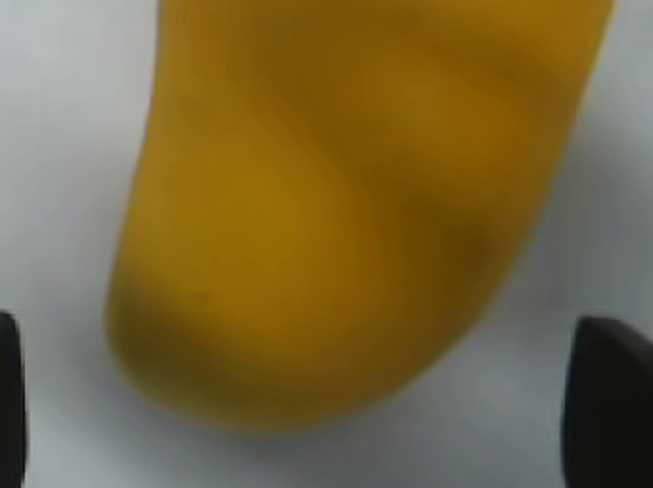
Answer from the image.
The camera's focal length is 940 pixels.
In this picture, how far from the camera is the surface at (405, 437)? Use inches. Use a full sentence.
The image puts the surface at (405, 437) at a depth of 7.3 inches.

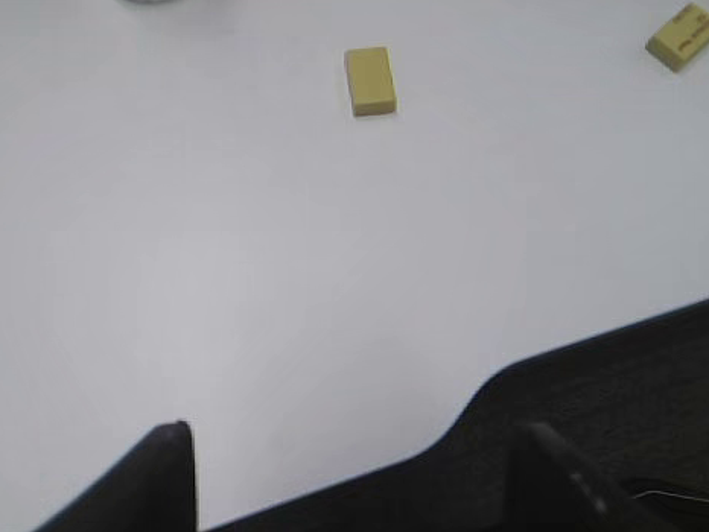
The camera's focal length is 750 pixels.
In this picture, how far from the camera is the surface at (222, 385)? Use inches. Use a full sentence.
The image puts the surface at (222, 385) at a depth of 12.8 inches.

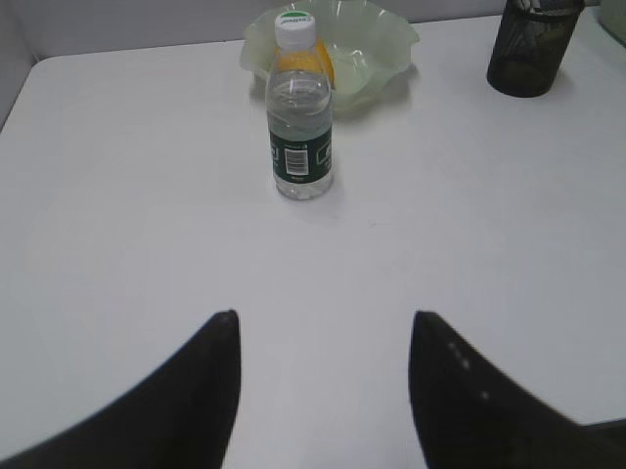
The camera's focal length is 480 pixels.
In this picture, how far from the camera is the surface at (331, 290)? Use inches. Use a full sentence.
The image puts the surface at (331, 290) at a depth of 16.0 inches.

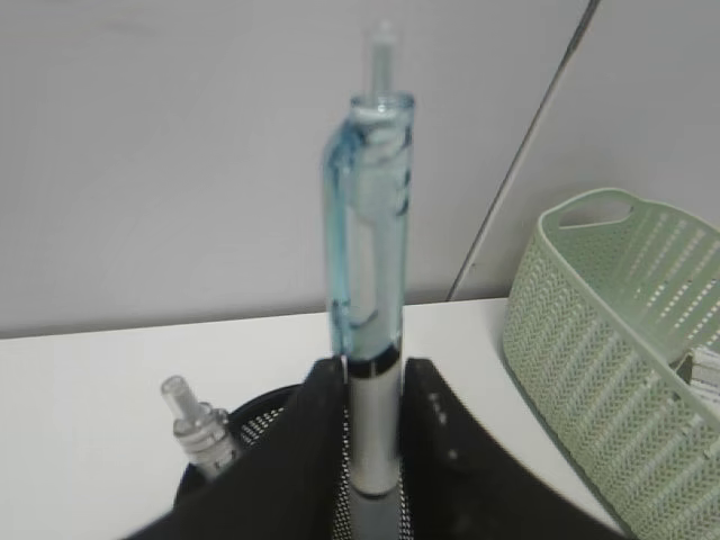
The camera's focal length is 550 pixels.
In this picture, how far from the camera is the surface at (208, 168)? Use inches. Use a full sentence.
The image puts the surface at (208, 168) at a depth of 10.2 inches.

